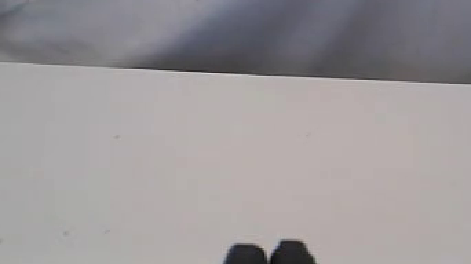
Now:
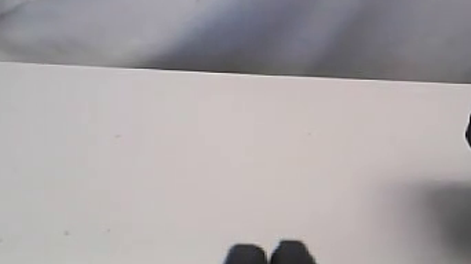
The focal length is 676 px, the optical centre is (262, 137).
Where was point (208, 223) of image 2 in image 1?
[208, 223]
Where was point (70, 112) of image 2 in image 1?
[70, 112]
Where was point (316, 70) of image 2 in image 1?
[316, 71]
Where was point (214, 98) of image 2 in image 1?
[213, 98]
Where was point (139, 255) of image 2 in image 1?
[139, 255]
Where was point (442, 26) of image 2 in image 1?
[443, 27]
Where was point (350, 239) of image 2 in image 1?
[350, 239]
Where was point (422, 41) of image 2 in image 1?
[422, 42]
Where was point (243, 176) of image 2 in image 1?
[242, 176]
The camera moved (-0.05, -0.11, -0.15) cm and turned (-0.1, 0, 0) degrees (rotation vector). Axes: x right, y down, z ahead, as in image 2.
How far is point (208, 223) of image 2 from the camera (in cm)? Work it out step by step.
Same point in image 1: (208, 223)
Lens distortion: small
Without the rotation = (208, 223) rotated by (0.1, 0, 0) degrees = (208, 222)
Disparity in y = 222 - 223 = -1 px, too small to triangulate
Estimated depth ≈ 47.5 cm
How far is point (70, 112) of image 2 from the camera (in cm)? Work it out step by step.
Same point in image 1: (70, 112)
Lens distortion: small
Without the rotation = (70, 112) rotated by (0.1, 0, 0) degrees = (70, 111)
Disparity in y = 111 - 112 = -1 px, too small to triangulate
Estimated depth ≈ 61.8 cm
